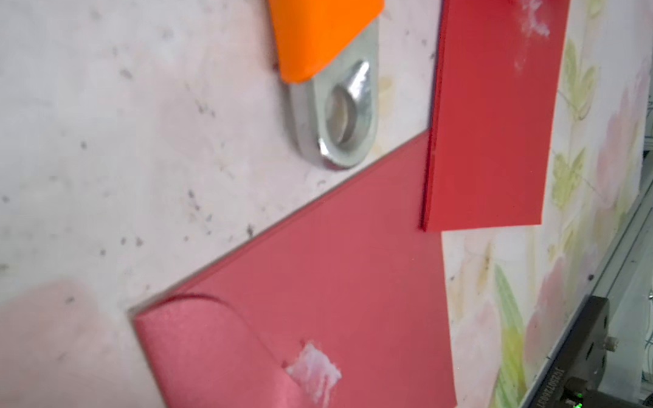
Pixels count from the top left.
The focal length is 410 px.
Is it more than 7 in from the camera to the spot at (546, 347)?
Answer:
Yes.
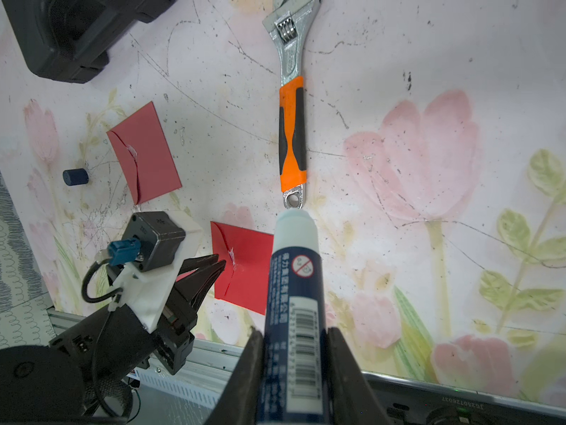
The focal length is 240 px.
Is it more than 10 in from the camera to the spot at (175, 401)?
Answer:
Yes.
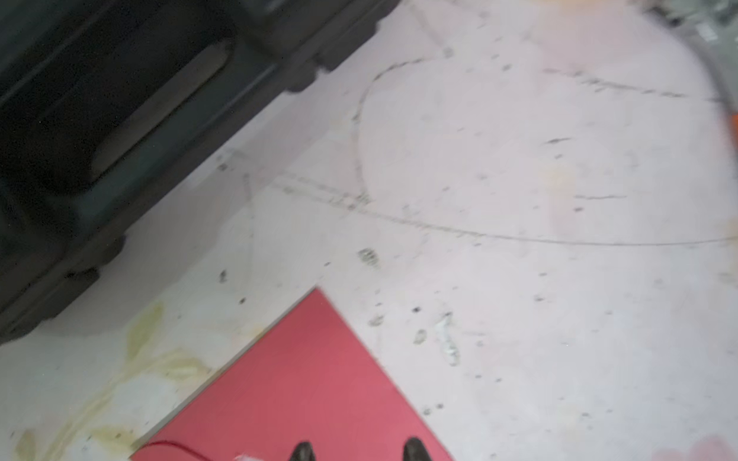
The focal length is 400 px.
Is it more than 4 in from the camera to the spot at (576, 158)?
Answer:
Yes.
